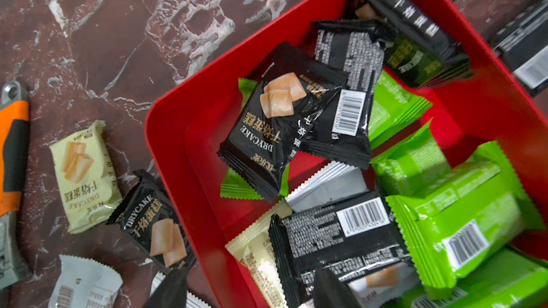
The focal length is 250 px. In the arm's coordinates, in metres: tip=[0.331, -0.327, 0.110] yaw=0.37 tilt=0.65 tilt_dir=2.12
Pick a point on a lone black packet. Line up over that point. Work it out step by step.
Lone black packet: pixel (157, 221)
Where the gripper would land: (264, 235)
Error right in the image ~ -0.082 m
Error up in the image ~ 0.008 m
Image right, in the arm's axes = (cos(yaw), sin(yaw)) = (cos(0.37), sin(0.37)) = (0.932, 0.362)
Image up, in the arm's axes = (-sin(yaw), cos(yaw)) = (-0.362, 0.932)
Move = error right * image right + error up * image up = -0.082 * (0.932, 0.362) + 0.008 * (-0.362, 0.932) = (-0.079, -0.022) m
Target = tip + move = (0.331, -0.327) + (-0.079, -0.022) = (0.252, -0.349) m
Length of the move = sqrt((-0.079)**2 + (-0.022)**2) = 0.082 m
Lined up to begin with (within 0.02 m)? 0.082 >= 0.02, so no
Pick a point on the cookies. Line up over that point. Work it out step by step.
Cookies: pixel (294, 118)
Where the gripper would land: (264, 235)
Error right in the image ~ 0.023 m
Error up in the image ~ 0.073 m
Image right, in the arm's axes = (cos(yaw), sin(yaw)) = (cos(0.37), sin(0.37)) = (0.932, 0.362)
Image up, in the arm's axes = (-sin(yaw), cos(yaw)) = (-0.362, 0.932)
Move = error right * image right + error up * image up = 0.023 * (0.932, 0.362) + 0.073 * (-0.362, 0.932) = (-0.005, 0.076) m
Target = tip + move = (0.331, -0.327) + (-0.005, 0.076) = (0.326, -0.251) m
Length of the move = sqrt((-0.005)**2 + 0.076**2) = 0.076 m
Lined up to begin with (within 0.02 m)? 0.076 >= 0.02, so no
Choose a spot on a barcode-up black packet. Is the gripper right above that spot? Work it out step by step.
Barcode-up black packet: pixel (335, 228)
Where the gripper would land: (264, 235)
Error right in the image ~ 0.046 m
Error up in the image ~ 0.008 m
Image right, in the arm's axes = (cos(yaw), sin(yaw)) = (cos(0.37), sin(0.37)) = (0.932, 0.362)
Image up, in the arm's axes = (-sin(yaw), cos(yaw)) = (-0.362, 0.932)
Move = error right * image right + error up * image up = 0.046 * (0.932, 0.362) + 0.008 * (-0.362, 0.932) = (0.040, 0.024) m
Target = tip + move = (0.331, -0.327) + (0.040, 0.024) = (0.371, -0.303) m
Length of the move = sqrt(0.040**2 + 0.024**2) = 0.047 m
Lined up (within 0.02 m)? 0.047 >= 0.02, so no
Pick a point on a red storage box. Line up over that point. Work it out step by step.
Red storage box: pixel (172, 156)
Where the gripper would land: (264, 235)
Error right in the image ~ -0.062 m
Error up in the image ~ 0.052 m
Image right, in the arm's axes = (cos(yaw), sin(yaw)) = (cos(0.37), sin(0.37)) = (0.932, 0.362)
Image up, in the arm's axes = (-sin(yaw), cos(yaw)) = (-0.362, 0.932)
Move = error right * image right + error up * image up = -0.062 * (0.932, 0.362) + 0.052 * (-0.362, 0.932) = (-0.077, 0.026) m
Target = tip + move = (0.331, -0.327) + (-0.077, 0.026) = (0.254, -0.301) m
Length of the move = sqrt((-0.077)**2 + 0.026**2) = 0.081 m
Lined up to begin with (within 0.02 m)? 0.081 >= 0.02, so no
